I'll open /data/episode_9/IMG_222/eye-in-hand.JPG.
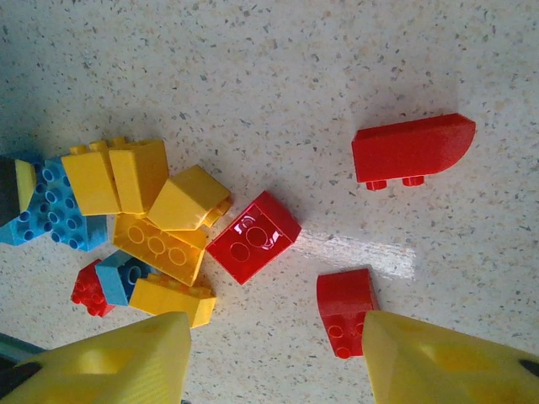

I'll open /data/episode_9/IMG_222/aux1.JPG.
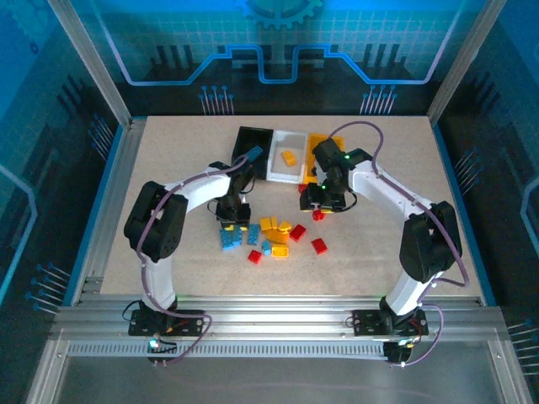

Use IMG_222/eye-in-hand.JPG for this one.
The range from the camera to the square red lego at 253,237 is 18.7 cm.
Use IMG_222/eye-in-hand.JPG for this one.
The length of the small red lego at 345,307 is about 5.0 cm.
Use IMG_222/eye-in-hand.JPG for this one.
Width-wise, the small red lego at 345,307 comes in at 3.0 cm.
